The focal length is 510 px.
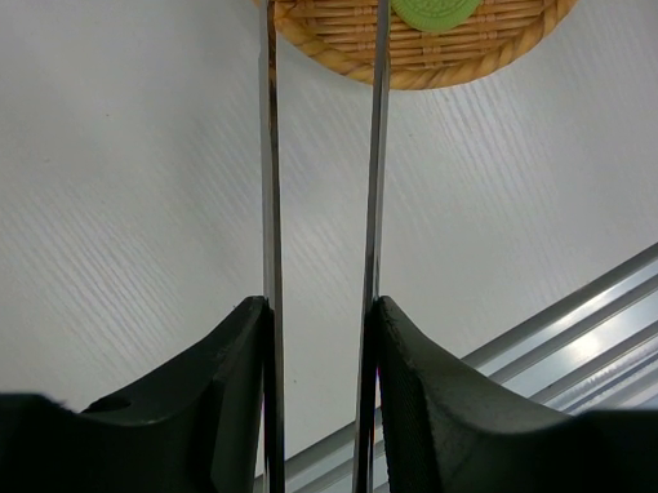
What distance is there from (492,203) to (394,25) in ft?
0.353

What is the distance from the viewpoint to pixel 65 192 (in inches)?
9.45

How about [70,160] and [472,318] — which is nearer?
[70,160]

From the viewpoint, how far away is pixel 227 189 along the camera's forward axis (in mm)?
251

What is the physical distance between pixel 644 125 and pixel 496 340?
143mm

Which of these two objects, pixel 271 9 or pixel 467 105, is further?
pixel 467 105

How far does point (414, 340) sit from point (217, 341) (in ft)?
0.140

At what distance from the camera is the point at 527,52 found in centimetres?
23.2

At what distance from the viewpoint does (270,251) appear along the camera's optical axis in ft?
0.865

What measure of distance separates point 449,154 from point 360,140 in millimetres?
48

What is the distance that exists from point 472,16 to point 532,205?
0.106 meters

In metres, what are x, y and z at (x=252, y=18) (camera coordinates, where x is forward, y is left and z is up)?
(0.229, 0.035, 0.105)

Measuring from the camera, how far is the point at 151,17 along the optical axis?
223 mm

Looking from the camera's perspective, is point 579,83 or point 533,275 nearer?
point 579,83

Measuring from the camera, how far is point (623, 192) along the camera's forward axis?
0.284 m

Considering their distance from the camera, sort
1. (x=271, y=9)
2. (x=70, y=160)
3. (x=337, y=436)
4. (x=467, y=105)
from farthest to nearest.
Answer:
(x=337, y=436), (x=467, y=105), (x=70, y=160), (x=271, y=9)

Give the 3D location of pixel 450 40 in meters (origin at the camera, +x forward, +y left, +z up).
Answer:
(0.231, -0.056, 0.094)

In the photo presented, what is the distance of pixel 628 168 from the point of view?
0.280 meters

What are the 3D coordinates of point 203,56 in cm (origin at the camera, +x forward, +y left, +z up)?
(23.1, 5.8, 8.8)

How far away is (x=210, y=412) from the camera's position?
7.7 cm

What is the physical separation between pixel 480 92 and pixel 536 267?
10.5 centimetres

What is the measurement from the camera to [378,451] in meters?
0.311

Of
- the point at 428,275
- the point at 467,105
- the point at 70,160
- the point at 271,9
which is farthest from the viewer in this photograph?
the point at 428,275
